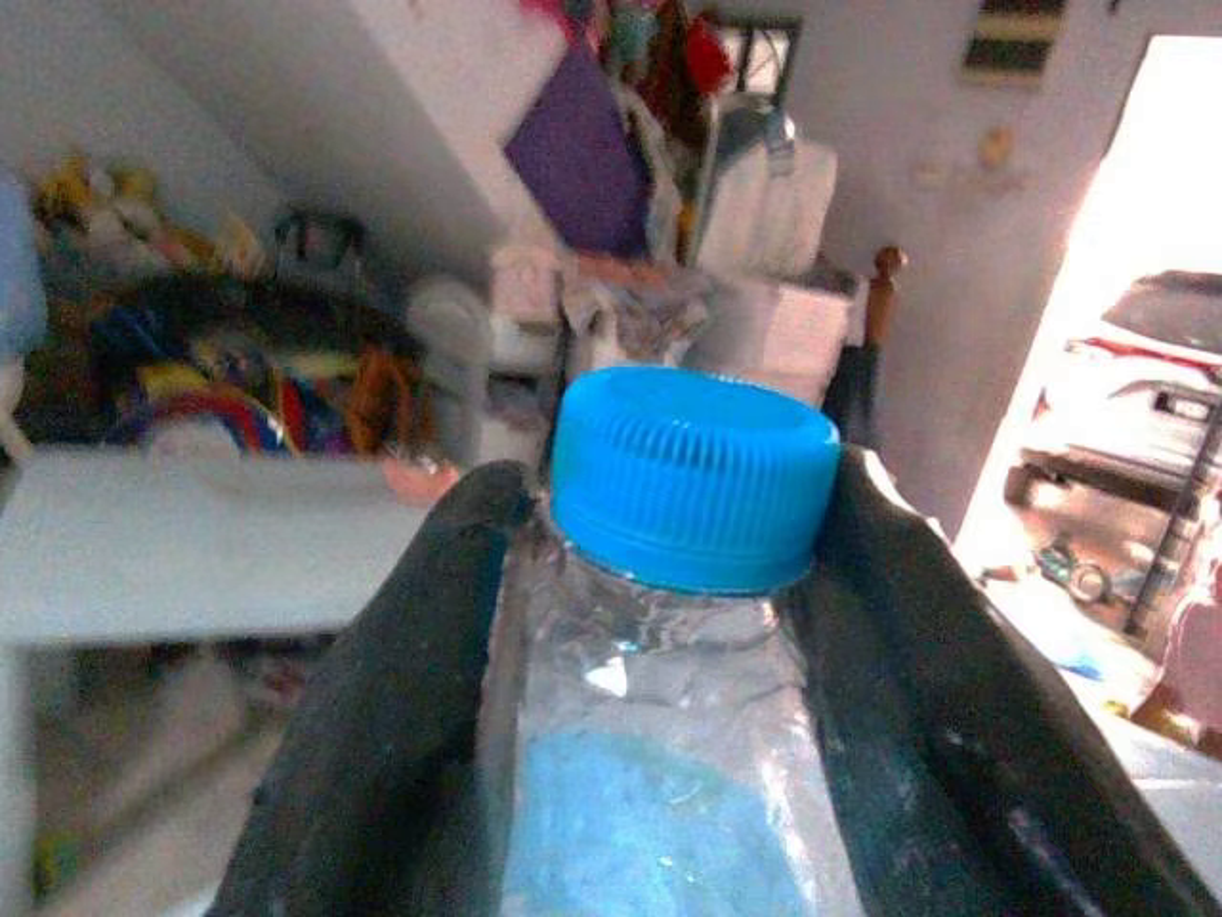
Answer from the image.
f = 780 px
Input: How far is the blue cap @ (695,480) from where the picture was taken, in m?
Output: 0.072
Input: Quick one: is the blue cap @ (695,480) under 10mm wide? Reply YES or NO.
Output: NO
